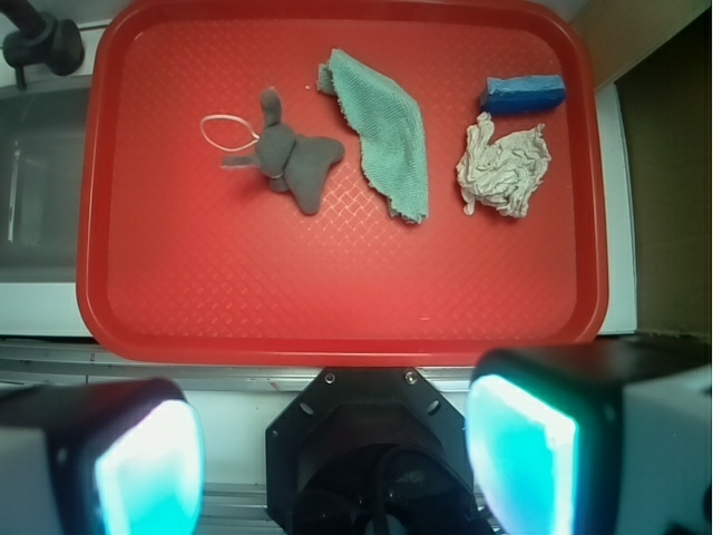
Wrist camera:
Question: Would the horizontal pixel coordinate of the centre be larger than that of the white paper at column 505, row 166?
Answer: no

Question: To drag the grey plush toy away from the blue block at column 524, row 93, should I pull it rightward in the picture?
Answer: no

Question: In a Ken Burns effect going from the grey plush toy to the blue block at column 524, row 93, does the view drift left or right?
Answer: right

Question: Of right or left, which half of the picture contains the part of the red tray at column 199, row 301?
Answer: left

